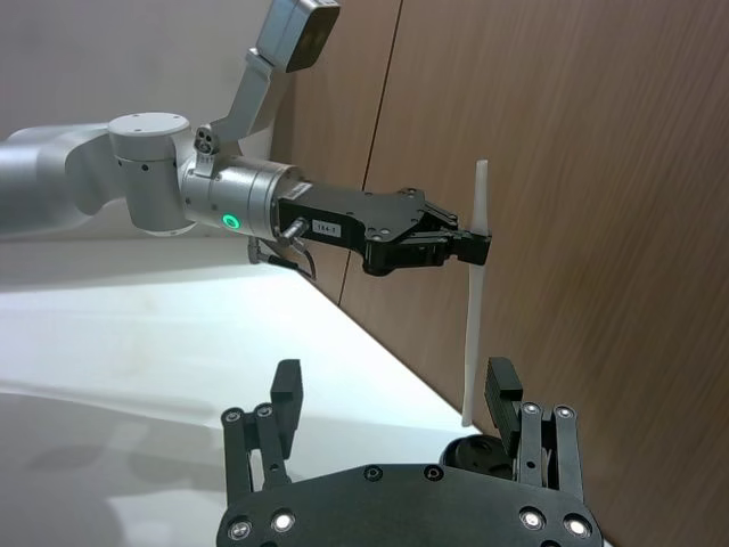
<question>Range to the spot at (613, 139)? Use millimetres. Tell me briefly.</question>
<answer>Maybe 428 millimetres.</answer>
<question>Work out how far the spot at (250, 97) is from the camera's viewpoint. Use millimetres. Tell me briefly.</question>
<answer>Roughly 280 millimetres.</answer>
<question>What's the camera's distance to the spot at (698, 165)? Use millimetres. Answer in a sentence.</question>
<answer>I'd say 374 millimetres.</answer>
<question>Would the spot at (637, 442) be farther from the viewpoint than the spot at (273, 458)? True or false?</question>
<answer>true</answer>
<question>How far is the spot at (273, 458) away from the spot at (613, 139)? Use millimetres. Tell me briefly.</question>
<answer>Around 436 millimetres, point to point.</answer>
